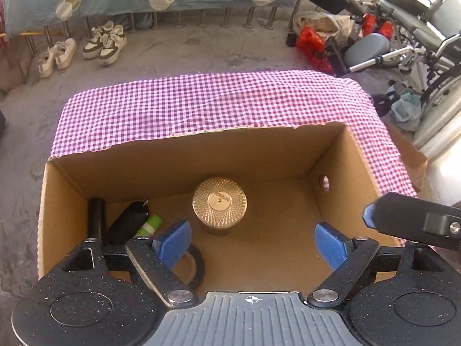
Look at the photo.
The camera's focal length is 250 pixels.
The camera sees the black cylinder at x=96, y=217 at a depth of 23.4 cm.
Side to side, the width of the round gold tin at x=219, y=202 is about 5.6 cm.
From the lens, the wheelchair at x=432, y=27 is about 99.1 cm away.
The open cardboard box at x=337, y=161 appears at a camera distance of 26.4 cm.
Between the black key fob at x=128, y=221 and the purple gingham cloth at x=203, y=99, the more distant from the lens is the purple gingham cloth.
